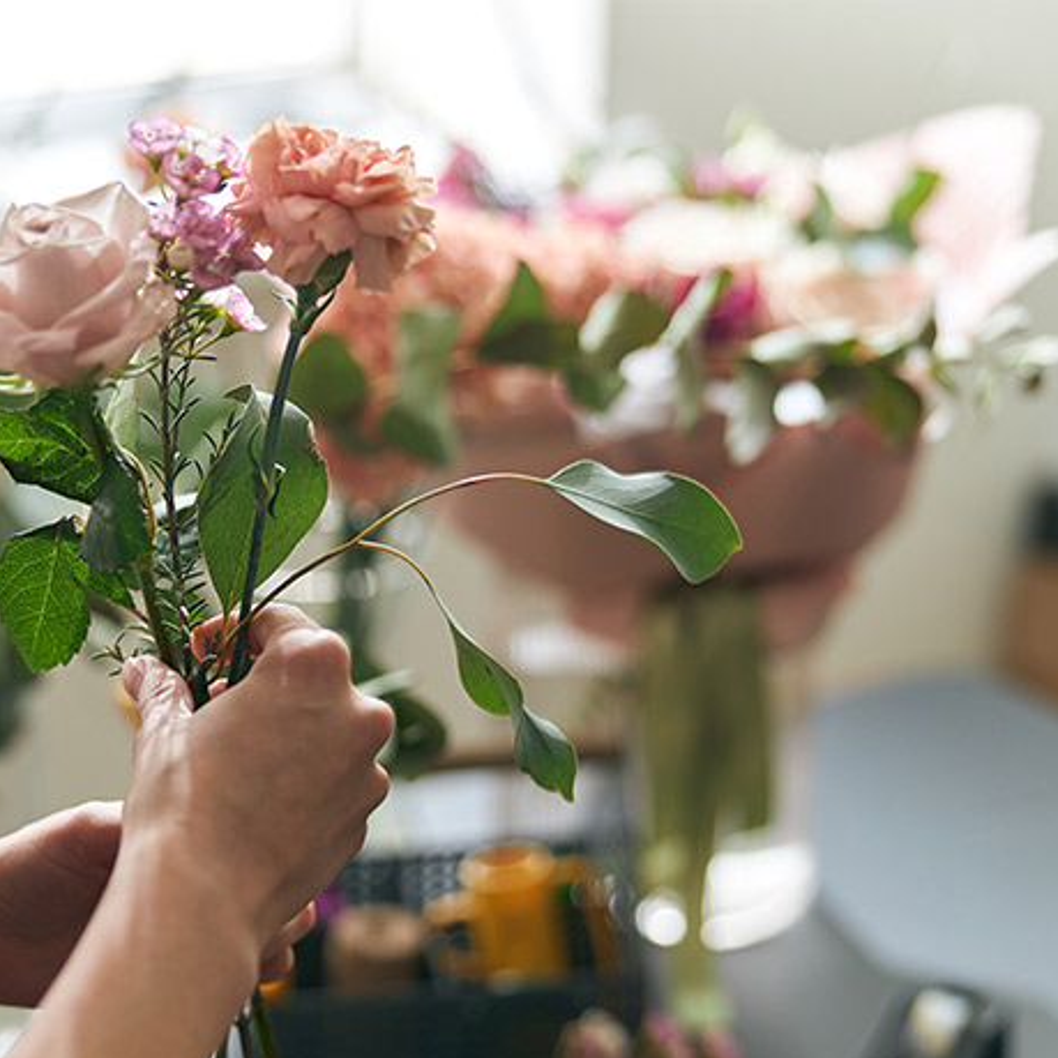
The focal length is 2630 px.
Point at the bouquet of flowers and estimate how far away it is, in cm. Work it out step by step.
Pixel: (701, 383)
Opposite edges: (549, 584), (992, 107)
Apparent size = sqrt((992 - 549)^2 + (584 - 107)^2) = 651 px
Physical size: about 35.5 cm
Distance from the camera = focal length * physical size / apparent size = 2630 * 35.5 / 651 = 143.4 cm
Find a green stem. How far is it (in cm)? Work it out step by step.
Pixel: (270, 459)
Opposite edges: (229, 681), (307, 289)
Apparent size = sqrt((307 - 229)^2 + (681 - 289)^2) = 400 px
Physical size: about 13.8 cm
Distance from the camera = focal length * physical size / apparent size = 2630 * 13.8 / 400 = 90.7 cm
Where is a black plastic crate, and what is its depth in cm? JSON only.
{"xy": [429, 1038], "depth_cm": 141.4}
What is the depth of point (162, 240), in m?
0.90
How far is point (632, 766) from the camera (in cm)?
158.3
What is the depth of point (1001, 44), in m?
2.47
